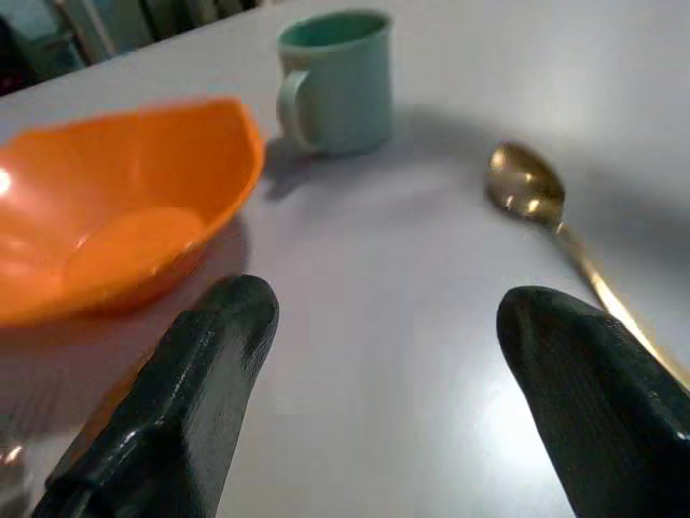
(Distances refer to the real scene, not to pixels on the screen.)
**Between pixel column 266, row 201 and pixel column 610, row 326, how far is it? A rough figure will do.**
240 mm.

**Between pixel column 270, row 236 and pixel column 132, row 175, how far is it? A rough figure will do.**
110 mm.

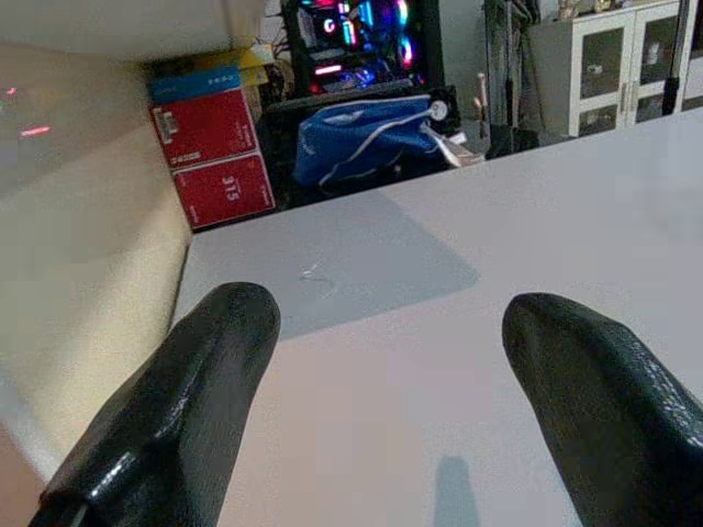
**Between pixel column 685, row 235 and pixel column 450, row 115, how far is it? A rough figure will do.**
757 mm.

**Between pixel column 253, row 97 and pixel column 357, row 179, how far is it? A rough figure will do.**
421 mm.

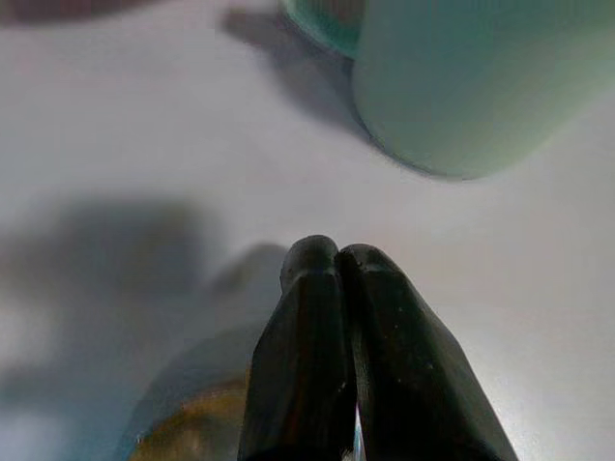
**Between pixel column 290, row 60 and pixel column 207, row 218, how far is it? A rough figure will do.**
74 mm.

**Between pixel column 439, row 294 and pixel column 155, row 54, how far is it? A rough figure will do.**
140 mm.

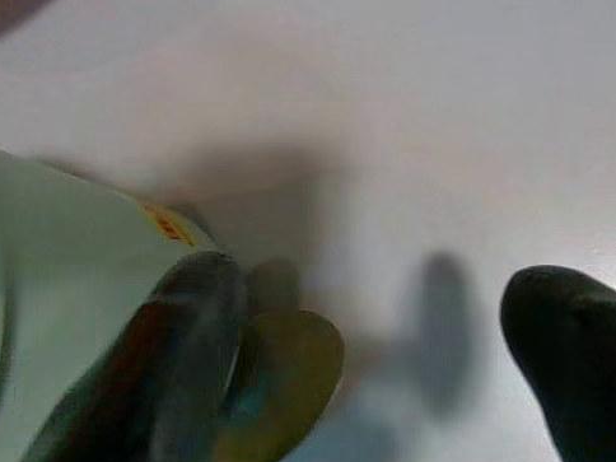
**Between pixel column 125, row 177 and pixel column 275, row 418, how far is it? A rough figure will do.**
92 mm.

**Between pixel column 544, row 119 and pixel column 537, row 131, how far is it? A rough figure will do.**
4 mm.

